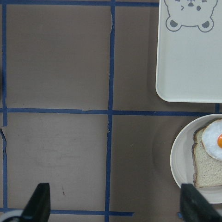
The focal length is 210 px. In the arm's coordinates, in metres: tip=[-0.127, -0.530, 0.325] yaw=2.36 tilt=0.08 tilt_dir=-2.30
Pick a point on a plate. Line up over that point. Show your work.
Plate: at (181, 162)
Spot straight below the gripper: (104, 133)
Offset right in the image ≈ 0.174 m
Offset up in the image ≈ -0.069 m
Image right, in the arm's axes = (cos(yaw), sin(yaw)) = (cos(2.36), sin(2.36)) = (-0.710, 0.704)
Image up, in the arm's axes = (-sin(yaw), cos(yaw)) = (-0.704, -0.710)
Move = offset right * image right + offset up * image up = 0.174 * (-0.710, 0.704) + (-0.069) * (-0.704, -0.710) = (-0.075, 0.171) m
Target = tip + move = (-0.127, -0.530) + (-0.075, 0.171) = (-0.202, -0.359) m
Length of the move = sqrt((-0.075)^2 + 0.171^2) = 0.187 m
Lined up already (within 0.02 m)? 0.187 >= 0.02, so no
